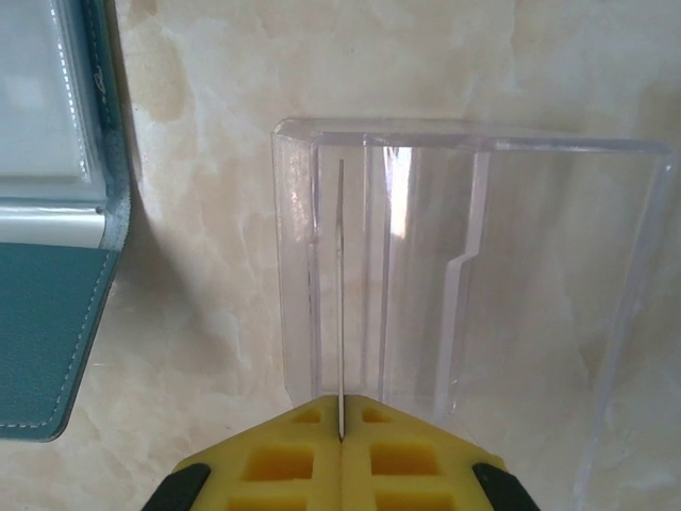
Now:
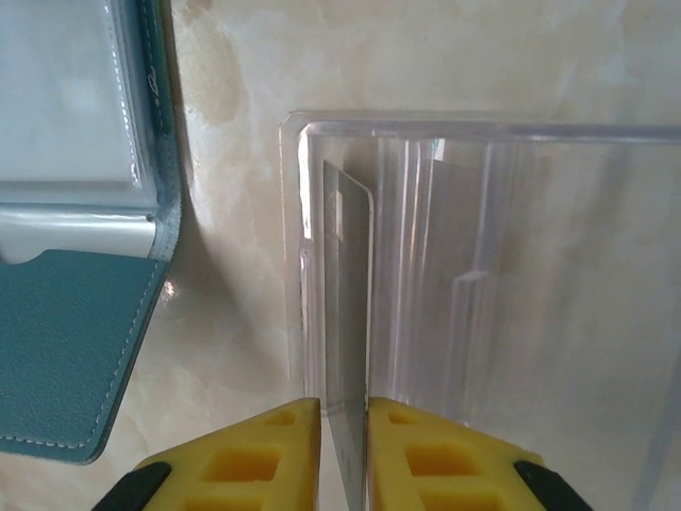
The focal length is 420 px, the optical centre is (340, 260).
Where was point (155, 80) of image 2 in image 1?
[102, 79]
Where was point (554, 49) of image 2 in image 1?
[461, 63]
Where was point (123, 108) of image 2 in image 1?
[72, 105]
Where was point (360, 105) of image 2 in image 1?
[297, 107]
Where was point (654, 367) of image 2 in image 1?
[549, 330]
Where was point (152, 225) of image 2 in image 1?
[101, 217]
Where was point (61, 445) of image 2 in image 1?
[23, 425]
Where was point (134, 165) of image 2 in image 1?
[83, 160]
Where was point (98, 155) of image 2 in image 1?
[45, 150]
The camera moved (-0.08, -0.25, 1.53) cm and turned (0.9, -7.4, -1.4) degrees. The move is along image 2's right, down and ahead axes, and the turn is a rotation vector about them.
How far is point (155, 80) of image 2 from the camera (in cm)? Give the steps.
Same point in image 1: (102, 79)
Lens distortion: small
Without the rotation = (102, 79) rotated by (-0.9, 7.4, 1.4) degrees = (174, 93)
Parallax in x = 174 − 155 = 19 px
Pixels from centre = 174 − 340 = -166 px
Depth = (focal length × move right − pixels from centre × move ahead) / parallax = (420 × (-0.08) − (-166) × 1.53) / 19 = (-33.6 − (-253.98)) / 19 = 220.38 / 19 = 11.6 cm
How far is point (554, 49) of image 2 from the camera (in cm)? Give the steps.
Same point in image 1: (461, 63)
Lens distortion: small
Without the rotation = (461, 63) rotated by (-0.9, 7.4, 1.4) degrees = (526, 66)
Parallax in x = 526 − 554 = -28 px
Pixels from centre = 526 − 340 = 186 px
Depth = (focal length × move right − pixels from centre × move ahead) / parallax = (420 × (-0.08) − 186 × 1.53) / (-28) = (-33.6 − 284.58) / (-28) = -318.18 / (-28) = 11.4 cm
